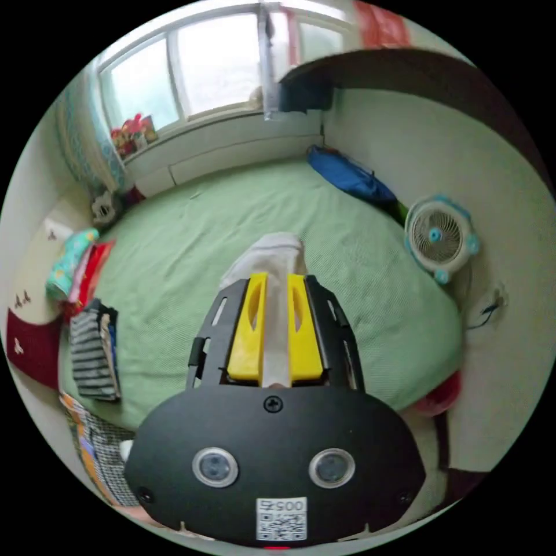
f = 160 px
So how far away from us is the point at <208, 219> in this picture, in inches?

approximately 29.4 in

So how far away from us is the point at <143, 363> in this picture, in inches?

approximately 15.8 in

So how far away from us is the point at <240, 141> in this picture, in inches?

approximately 38.0 in

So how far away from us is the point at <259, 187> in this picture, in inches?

approximately 33.9 in

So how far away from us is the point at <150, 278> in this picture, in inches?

approximately 22.8 in

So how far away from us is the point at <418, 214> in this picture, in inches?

approximately 18.0 in

